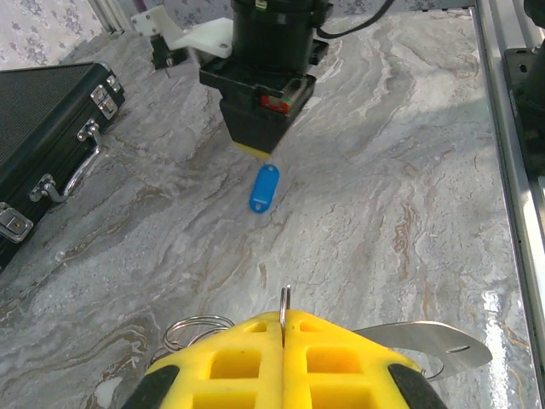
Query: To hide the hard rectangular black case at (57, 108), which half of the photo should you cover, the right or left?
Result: Left.
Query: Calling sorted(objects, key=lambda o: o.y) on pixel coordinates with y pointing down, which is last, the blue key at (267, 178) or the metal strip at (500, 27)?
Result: The blue key.
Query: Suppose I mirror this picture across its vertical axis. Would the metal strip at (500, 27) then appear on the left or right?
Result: Left.
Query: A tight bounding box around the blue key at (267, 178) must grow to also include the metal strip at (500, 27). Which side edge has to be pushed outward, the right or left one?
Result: Right.
